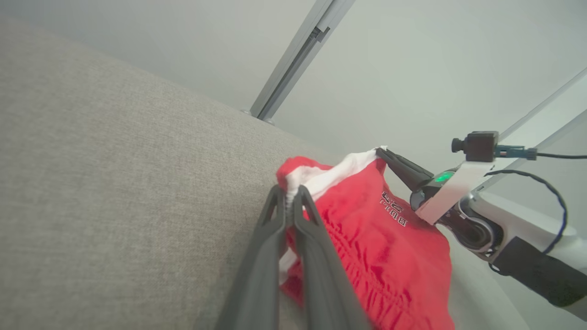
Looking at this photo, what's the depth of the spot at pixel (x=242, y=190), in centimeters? Around 15.9 centimeters.
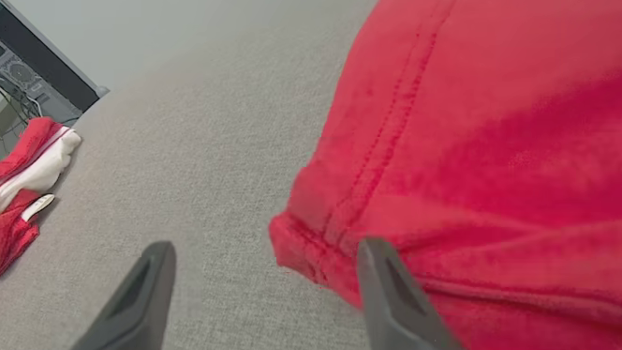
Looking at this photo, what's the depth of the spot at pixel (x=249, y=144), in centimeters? Around 27.6 centimeters.
